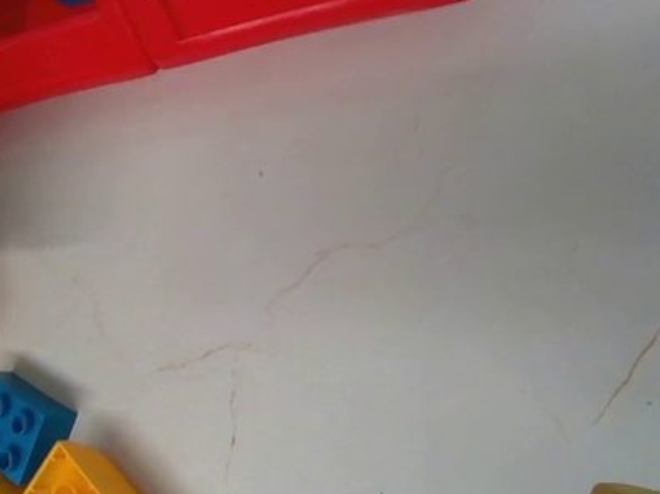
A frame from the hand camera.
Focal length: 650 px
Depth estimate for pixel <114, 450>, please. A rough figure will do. 25 cm
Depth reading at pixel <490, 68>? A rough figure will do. 23 cm
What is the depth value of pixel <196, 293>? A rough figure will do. 25 cm
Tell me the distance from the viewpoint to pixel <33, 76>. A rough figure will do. 27 cm
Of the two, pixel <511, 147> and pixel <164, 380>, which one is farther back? pixel <164, 380>
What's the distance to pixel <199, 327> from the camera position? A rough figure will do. 25 cm
